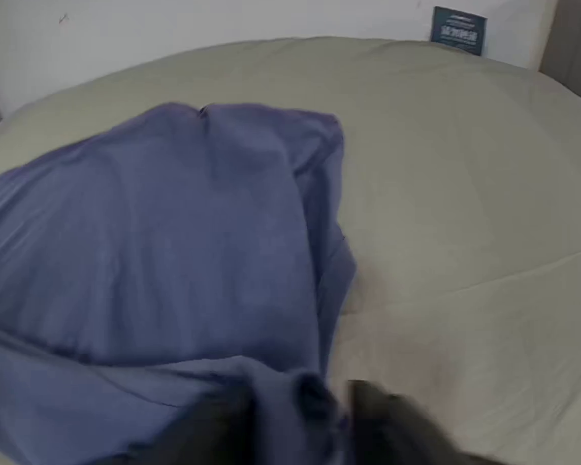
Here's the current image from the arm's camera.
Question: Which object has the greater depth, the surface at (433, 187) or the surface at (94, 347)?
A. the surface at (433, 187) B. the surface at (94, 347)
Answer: A. the surface at (433, 187)

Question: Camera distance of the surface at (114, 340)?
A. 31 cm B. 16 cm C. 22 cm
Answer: B. 16 cm

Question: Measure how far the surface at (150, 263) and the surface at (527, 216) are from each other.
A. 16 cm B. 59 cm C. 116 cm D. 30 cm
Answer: D. 30 cm

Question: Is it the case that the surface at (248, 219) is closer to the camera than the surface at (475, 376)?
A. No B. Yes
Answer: A. No

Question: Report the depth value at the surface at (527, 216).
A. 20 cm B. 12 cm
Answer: A. 20 cm

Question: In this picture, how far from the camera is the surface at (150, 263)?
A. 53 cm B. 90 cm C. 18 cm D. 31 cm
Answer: C. 18 cm

